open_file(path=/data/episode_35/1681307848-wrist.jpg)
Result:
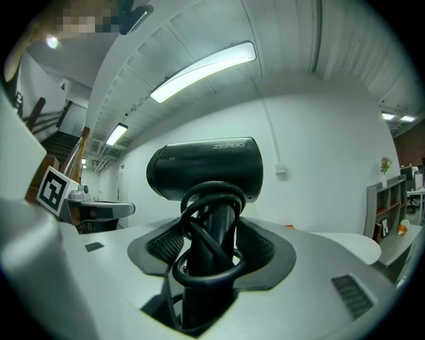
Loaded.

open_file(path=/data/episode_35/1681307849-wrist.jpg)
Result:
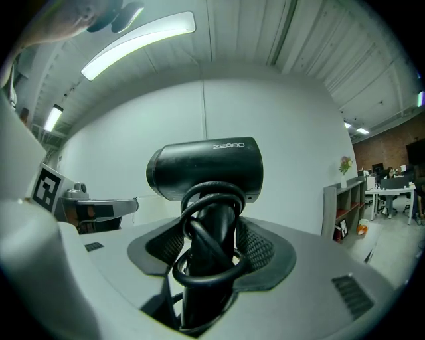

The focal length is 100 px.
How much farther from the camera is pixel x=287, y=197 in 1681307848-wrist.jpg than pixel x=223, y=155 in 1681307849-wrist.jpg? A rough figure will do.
0.7 m
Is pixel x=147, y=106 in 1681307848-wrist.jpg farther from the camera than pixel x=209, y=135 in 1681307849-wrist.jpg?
Yep
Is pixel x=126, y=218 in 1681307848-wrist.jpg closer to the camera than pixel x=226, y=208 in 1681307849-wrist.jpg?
Nope
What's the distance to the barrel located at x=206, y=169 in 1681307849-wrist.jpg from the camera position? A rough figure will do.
0.1 m
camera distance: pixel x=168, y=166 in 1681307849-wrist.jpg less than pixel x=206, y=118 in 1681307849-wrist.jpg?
Yep
